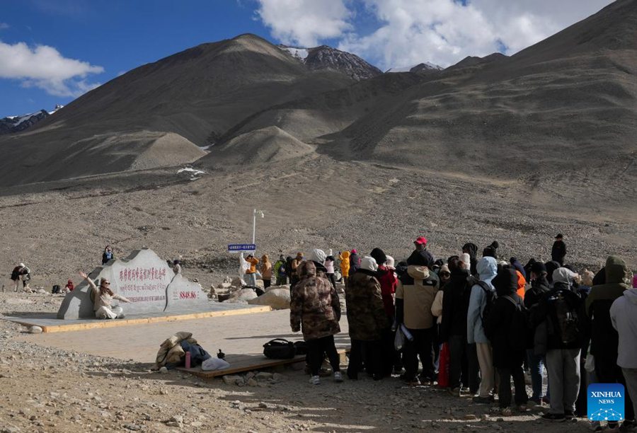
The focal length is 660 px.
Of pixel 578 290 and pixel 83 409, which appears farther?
pixel 578 290

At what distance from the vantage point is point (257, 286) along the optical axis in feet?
68.3

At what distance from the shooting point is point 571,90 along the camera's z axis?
60406 mm

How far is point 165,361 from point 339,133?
210 feet

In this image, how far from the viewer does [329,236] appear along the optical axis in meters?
34.9

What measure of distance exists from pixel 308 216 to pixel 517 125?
25.2m

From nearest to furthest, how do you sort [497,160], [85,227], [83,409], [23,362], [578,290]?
[83,409]
[578,290]
[23,362]
[85,227]
[497,160]

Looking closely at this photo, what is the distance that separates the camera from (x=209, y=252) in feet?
108

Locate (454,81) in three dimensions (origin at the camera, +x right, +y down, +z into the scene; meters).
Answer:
(15.86, -15.78, 77.50)

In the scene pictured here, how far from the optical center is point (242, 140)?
207ft

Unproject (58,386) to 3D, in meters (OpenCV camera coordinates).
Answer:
(-2.70, 1.77, 6.88)

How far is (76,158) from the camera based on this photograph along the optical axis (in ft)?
249

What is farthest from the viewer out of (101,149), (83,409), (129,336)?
(101,149)

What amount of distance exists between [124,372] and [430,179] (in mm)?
39623

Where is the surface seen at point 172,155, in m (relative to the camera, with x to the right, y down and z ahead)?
(-15.79, -6.62, 71.56)

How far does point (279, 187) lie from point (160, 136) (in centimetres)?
3524

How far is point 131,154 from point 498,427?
68.3 metres

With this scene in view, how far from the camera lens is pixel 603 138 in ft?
165

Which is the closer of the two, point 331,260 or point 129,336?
point 129,336

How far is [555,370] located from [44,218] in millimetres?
36294

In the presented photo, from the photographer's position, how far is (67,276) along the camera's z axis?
28.4 m

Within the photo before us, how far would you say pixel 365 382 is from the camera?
8500 mm

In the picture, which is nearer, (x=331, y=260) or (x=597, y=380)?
(x=597, y=380)
